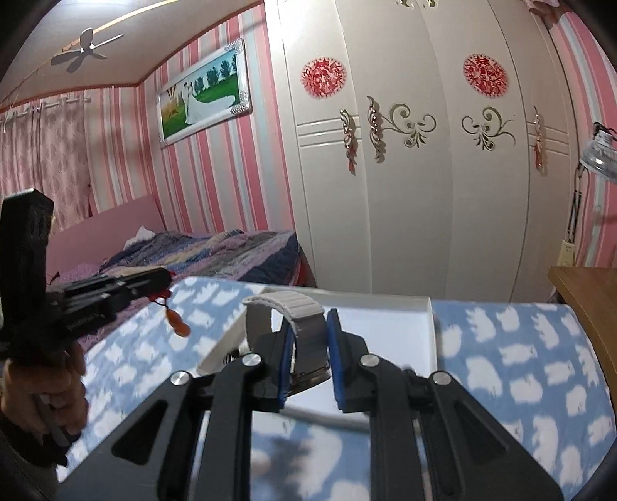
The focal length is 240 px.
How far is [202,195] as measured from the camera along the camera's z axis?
7.275 feet

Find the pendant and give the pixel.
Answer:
(177, 326)

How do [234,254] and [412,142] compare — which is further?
[234,254]

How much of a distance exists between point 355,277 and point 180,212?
219.7 centimetres

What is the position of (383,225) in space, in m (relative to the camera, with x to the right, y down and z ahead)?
(0.349, -0.132, 1.077)

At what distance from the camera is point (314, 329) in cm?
10.2

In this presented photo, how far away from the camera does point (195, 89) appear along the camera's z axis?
1718 millimetres

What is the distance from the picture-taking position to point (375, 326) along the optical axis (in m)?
0.386

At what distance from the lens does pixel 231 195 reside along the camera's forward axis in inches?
81.86

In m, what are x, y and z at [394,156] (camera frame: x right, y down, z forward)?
(0.371, -0.421, 0.927)

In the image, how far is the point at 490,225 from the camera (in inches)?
33.64

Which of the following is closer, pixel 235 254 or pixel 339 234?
pixel 339 234

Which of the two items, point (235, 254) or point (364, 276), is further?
point (235, 254)

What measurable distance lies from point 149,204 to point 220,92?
168.5 centimetres

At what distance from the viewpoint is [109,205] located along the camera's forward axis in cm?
200.8

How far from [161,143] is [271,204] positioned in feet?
5.393

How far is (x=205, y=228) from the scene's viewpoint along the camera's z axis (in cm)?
237.8

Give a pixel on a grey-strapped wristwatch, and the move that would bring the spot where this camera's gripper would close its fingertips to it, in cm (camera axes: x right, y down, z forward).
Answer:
[305, 328], offset (-0.3, -0.4, -2.9)

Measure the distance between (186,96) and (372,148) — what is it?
6.833 ft
